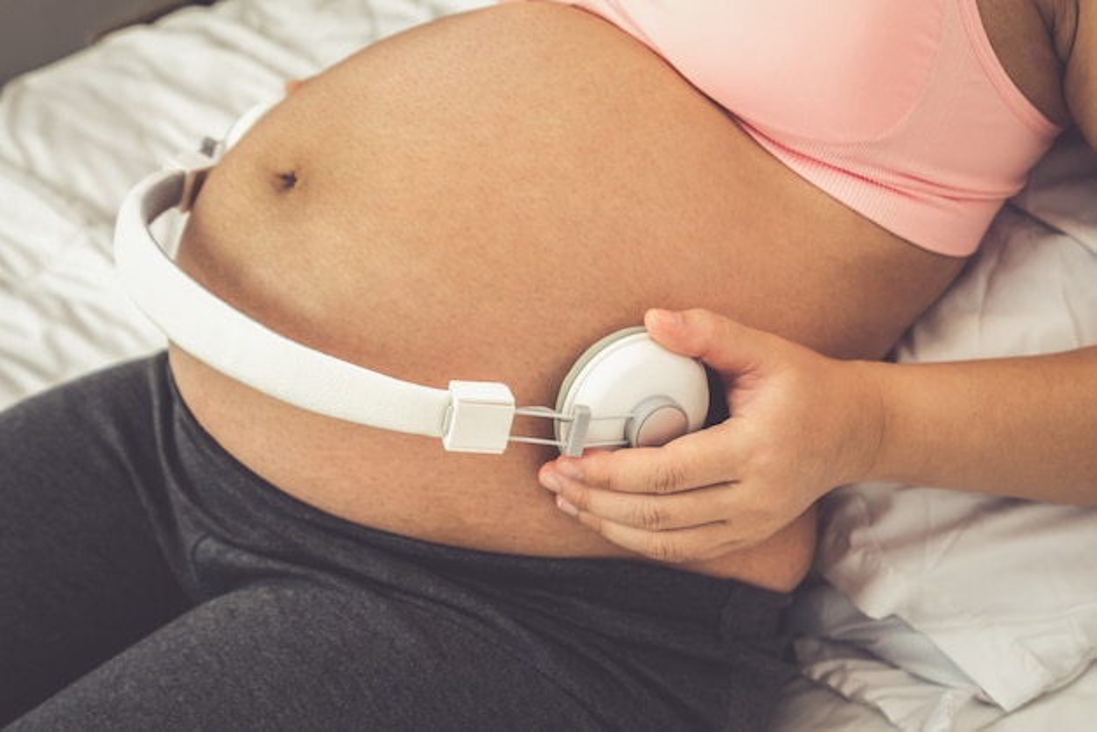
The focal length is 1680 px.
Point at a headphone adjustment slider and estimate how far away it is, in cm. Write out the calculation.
Pixel: (479, 417)
Endpoints: (460, 450), (498, 384)
Apparent span = √((498 − 460)² + (450 − 384)²) = 76 px
True span ≈ 2.9 cm
Distance = focal length × true span ÷ apparent span = 1680 × 2.9 ÷ 76 = 64.1 cm
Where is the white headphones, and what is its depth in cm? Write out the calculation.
Pixel: (372, 398)
Endpoints: (120, 267), (703, 424)
Apparent span = √((703 − 120)² + (424 − 267)²) = 604 px
True span ≈ 23.6 cm
Distance = focal length × true span ÷ apparent span = 1680 × 23.6 ÷ 604 = 65.6 cm
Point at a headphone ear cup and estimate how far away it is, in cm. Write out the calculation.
Pixel: (633, 393)
Endpoints: (559, 393), (707, 391)
Apparent span = √((707 − 559)² + (393 − 391)²) = 148 px
True span ≈ 5.8 cm
Distance = focal length × true span ÷ apparent span = 1680 × 5.8 ÷ 148 = 65.8 cm
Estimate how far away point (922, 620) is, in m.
0.773
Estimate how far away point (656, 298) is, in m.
0.696
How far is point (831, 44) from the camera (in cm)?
70.1
